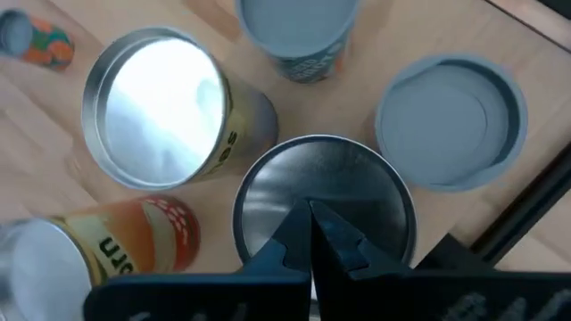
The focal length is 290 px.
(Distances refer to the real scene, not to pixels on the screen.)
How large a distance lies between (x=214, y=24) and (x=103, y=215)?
304 millimetres

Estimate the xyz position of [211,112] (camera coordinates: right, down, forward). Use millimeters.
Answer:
(-28, -19, 112)

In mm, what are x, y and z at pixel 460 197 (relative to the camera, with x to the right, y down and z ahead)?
(116, 23, 188)

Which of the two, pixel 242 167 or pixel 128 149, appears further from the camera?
pixel 242 167

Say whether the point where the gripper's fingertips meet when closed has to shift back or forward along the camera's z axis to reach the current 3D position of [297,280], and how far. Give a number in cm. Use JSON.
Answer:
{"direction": "back", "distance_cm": 7.4}

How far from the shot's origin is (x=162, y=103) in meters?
0.116

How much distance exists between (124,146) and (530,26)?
0.797 ft

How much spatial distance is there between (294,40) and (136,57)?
0.075 meters

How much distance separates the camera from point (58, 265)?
129 mm

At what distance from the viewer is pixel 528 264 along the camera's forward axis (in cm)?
30.7

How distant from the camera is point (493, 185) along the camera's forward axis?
30.5cm

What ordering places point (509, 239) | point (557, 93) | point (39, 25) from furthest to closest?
point (39, 25) → point (509, 239) → point (557, 93)

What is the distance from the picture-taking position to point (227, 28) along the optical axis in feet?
1.226

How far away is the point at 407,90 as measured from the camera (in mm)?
136

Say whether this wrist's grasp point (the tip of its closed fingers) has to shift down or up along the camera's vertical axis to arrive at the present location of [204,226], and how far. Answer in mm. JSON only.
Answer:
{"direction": "down", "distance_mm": 31}

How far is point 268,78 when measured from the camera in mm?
208

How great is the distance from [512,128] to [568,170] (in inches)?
9.71

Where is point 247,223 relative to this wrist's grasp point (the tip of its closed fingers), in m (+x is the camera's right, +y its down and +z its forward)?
(-0.025, 0.007, 0.011)

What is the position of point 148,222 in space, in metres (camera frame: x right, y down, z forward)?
(-0.083, 0.037, 0.178)

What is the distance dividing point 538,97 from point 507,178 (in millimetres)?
158

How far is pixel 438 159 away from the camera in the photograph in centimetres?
13.6

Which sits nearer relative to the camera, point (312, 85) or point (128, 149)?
point (128, 149)

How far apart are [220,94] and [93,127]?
5.9cm

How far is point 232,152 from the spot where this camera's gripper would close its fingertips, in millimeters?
49

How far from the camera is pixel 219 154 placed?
4.78 inches

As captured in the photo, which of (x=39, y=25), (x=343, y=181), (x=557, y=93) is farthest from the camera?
(x=39, y=25)

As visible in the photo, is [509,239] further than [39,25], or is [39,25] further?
[39,25]
